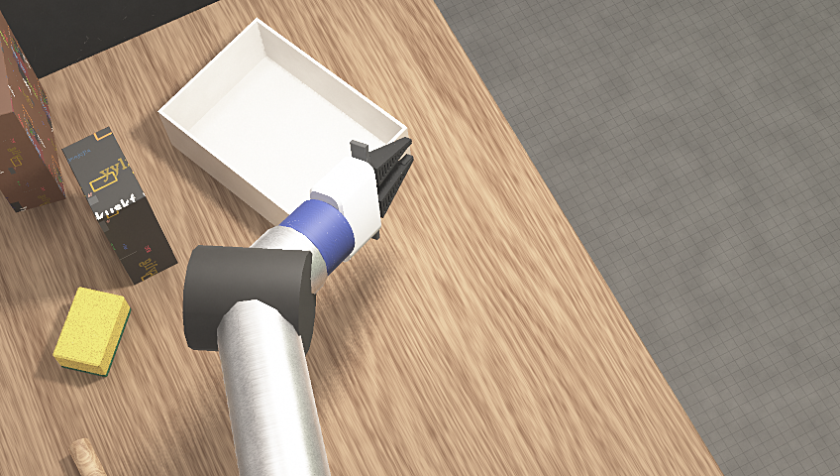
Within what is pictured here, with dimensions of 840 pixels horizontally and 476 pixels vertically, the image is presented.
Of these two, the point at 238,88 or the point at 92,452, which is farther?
the point at 238,88

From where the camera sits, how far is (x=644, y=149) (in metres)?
2.69

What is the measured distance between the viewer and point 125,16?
2.01 m

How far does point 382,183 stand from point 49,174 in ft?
1.52

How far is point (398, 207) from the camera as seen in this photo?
1.78 m

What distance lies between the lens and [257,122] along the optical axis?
6.031ft

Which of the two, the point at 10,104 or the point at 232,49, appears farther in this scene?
the point at 232,49

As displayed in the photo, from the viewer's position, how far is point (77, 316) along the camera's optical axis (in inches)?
66.78

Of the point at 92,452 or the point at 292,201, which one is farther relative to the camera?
the point at 292,201

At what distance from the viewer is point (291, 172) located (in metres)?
1.80

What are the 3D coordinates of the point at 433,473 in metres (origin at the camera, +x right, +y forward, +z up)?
(0.015, 1.630, -0.263)

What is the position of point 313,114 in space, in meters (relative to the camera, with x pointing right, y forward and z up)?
(-0.134, 1.838, 0.155)

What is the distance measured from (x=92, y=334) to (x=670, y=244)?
1.24 m

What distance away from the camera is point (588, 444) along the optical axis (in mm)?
1634

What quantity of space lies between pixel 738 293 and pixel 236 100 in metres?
1.09

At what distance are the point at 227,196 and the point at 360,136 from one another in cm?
18.1

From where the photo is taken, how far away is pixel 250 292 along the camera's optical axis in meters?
1.33
